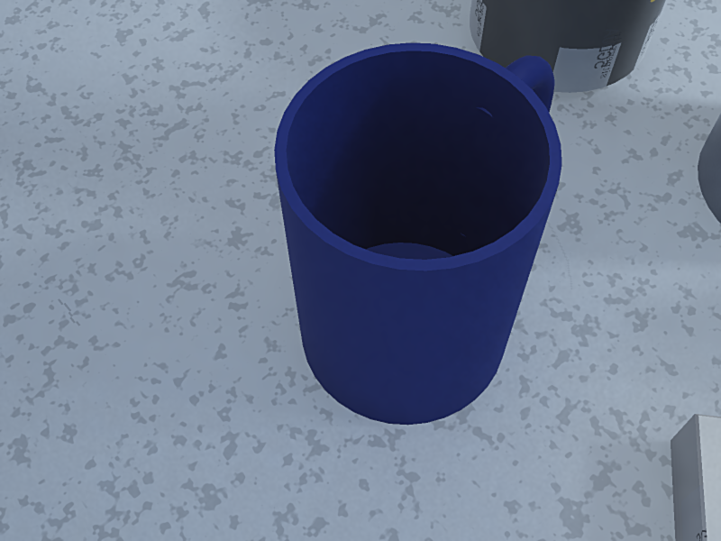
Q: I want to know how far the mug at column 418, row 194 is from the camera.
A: Approx. 28.7 cm.
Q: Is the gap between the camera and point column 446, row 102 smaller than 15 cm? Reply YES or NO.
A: NO.
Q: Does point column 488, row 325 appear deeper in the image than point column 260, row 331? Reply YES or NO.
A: NO.
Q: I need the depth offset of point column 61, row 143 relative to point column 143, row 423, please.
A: Approx. 6.0 cm.
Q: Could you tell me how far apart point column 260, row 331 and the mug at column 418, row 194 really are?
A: Approx. 7.4 cm.
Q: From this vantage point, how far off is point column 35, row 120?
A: Approx. 35.0 cm.
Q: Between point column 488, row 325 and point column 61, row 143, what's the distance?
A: Approx. 20.1 cm.
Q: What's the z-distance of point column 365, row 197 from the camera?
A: Approx. 28.4 cm.
